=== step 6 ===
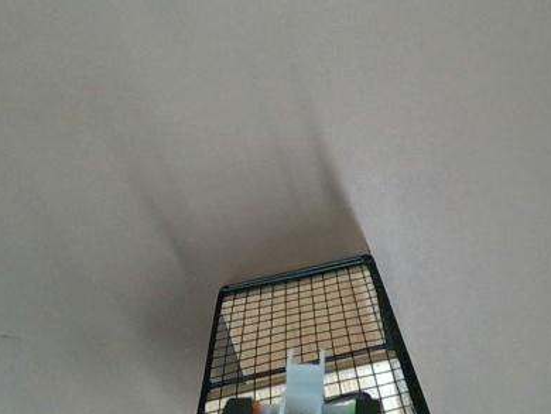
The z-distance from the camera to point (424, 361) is 587 mm.
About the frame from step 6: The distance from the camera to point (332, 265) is 545 mm.
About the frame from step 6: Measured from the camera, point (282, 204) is 526 mm away.
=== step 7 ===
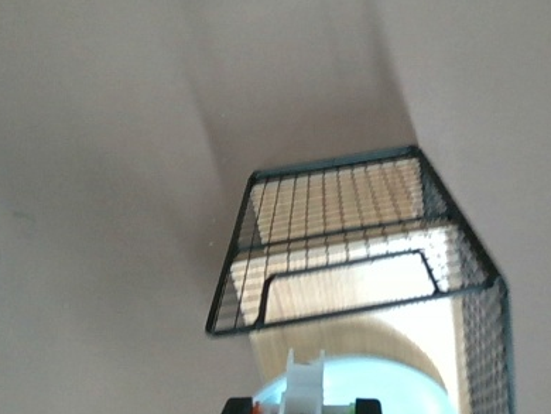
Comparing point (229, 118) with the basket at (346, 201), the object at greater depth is point (229, 118).
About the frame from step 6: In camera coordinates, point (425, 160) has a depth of 510 mm.
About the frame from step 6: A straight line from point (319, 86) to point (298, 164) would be 73 mm long.
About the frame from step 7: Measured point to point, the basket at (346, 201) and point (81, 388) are 389 mm apart.
